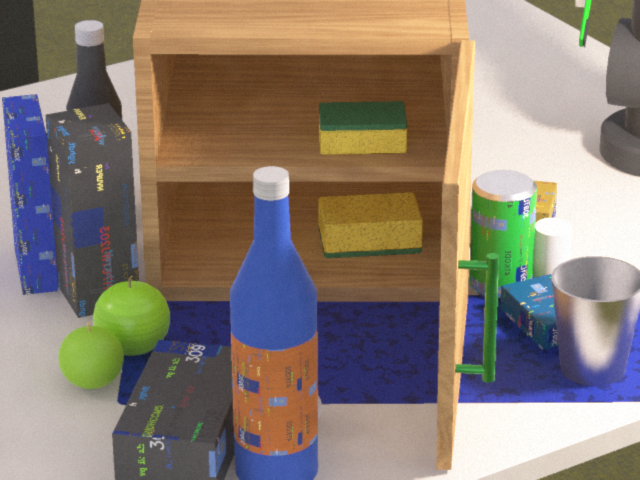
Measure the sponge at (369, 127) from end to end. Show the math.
Actual size ≈ 8.7 cm
Endpoints: (319, 128), (406, 127)
Size in the image = sqrt((406 - 319)^2 + (128 - 127)^2) = 87 px
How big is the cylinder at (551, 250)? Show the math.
Actual size ≈ 5.7 cm
Endpoints: (551, 273), (553, 218)
Size in the image = sqrt((553 - 551)^2 + (273 - 218)^2) = 55 px
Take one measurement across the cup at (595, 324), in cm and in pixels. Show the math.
Actual size ≈ 12.6 cm
Endpoints: (595, 256), (595, 385)
Size in the image = 385 - 256 = 129 px
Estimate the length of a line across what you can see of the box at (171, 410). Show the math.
Actual size ≈ 9.8 cm
Endpoints: (123, 410), (232, 410)
Size in the image = 232 - 123 = 109 px
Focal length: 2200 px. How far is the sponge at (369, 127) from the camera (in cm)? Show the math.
Distance from the camera = focal length * actual size / size in the image = 2200 * 8.7 / 87 = 220.0 cm
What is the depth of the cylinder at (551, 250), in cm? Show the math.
Distance from the camera = focal length * actual size / size in the image = 2200 * 5.7 / 55 = 228.0 cm
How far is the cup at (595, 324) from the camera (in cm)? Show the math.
Distance from the camera = focal length * actual size / size in the image = 2200 * 12.6 / 129 = 214.9 cm
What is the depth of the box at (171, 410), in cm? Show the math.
Distance from the camera = focal length * actual size / size in the image = 2200 * 9.8 / 109 = 197.8 cm
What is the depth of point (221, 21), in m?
2.175
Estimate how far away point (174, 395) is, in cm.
200.8
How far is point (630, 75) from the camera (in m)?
2.483
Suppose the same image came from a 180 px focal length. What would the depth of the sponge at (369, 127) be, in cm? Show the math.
Distance from the camera = focal length * actual size / size in the image = 180 * 8.7 / 87 = 18.0 cm
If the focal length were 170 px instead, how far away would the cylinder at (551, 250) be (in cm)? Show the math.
Distance from the camera = focal length * actual size / size in the image = 170 * 5.7 / 55 = 17.6 cm
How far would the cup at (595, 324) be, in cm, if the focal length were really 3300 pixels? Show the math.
Distance from the camera = focal length * actual size / size in the image = 3300 * 12.6 / 129 = 322.3 cm
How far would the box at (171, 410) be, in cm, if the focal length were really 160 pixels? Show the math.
Distance from the camera = focal length * actual size / size in the image = 160 * 9.8 / 109 = 14.4 cm
